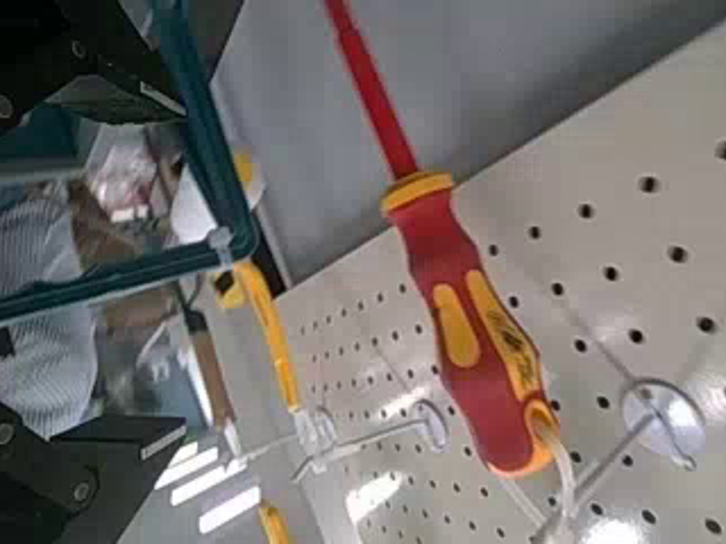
[INFO] pixel of the screwdriver: (459, 295)
[INFO] range point (477, 377) to point (82, 366) (meters): 1.139
